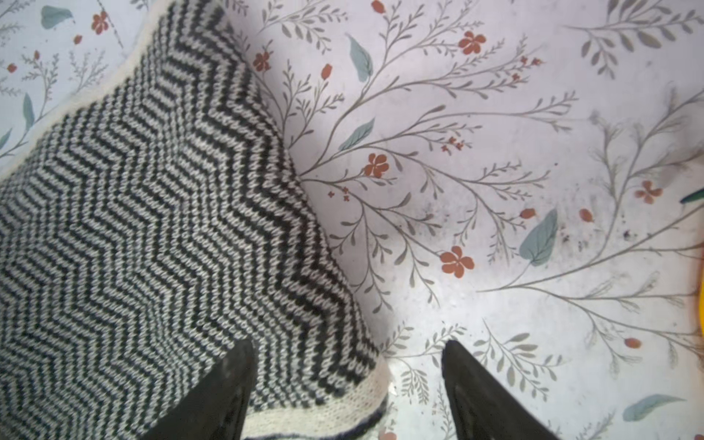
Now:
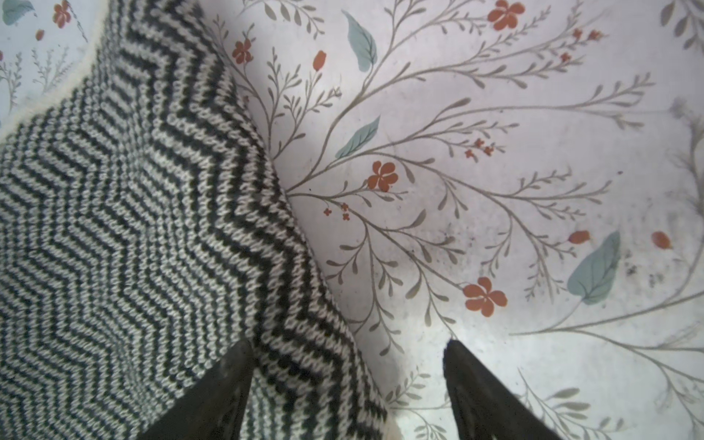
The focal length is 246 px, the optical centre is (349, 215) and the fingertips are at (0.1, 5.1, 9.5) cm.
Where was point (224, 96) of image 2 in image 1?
[252, 97]
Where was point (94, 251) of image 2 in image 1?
[130, 223]
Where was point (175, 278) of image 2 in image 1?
[205, 243]
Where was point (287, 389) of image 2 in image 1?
[303, 322]
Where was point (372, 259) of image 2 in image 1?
[367, 233]
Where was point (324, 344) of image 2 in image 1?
[331, 289]
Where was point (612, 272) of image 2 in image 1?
[552, 240]
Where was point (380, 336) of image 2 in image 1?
[373, 297]
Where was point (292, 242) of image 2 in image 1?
[306, 211]
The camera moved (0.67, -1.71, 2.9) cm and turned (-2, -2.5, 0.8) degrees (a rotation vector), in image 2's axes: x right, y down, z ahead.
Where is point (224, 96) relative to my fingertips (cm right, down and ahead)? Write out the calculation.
Same point in image 1: (252, 97)
Lens distortion: small
Without the rotation = (252, 97) rotated by (2, 2.5, -0.8) degrees = (261, 90)
Disparity in x = 261 - 224 = 37 px
Pixels from centre = 261 - 349 = -88 px
Depth = (focal length * move right - pixels from centre * move ahead) / disparity = (246 * 0.67 - (-88) * 2.9) / 37 = (164.82 - (-255.2)) / 37 = 420.02 / 37 = 11.4 cm
Right of the camera ~ -5.8 cm
Down from the camera ~ -5.1 cm
From the fingertips = (right, down, depth) - fingertips = (-5.8, -5.1, 11.4) - (0.1, 5.1, 9.5) = (-5.9, -10.2, 1.9) cm
If I closed now, would that point be between the fingertips? no
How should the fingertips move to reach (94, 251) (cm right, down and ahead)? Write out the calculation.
Same point in image 1: (130, 223)
Lens distortion: small
Without the rotation = (130, 223) rotated by (2, 2.5, -0.8) degrees = (149, 217)
Disparity in x = 149 - 94 = 55 px
Pixels from centre = 149 - 349 = -200 px
Depth = (focal length * move right - pixels from centre * move ahead) / disparity = (246 * 0.67 - (-200) * 2.9) / 55 = (164.82 - (-580)) / 55 = 744.82 / 55 = 13.5 cm
Right of the camera ~ -14.0 cm
Down from the camera ~ 1.8 cm
From the fingertips = (right, down, depth) - fingertips = (-14.0, 1.8, 13.5) - (0.1, 5.1, 9.5) = (-14.1, -3.3, 4.0) cm
If I closed now, would that point be between the fingertips? no
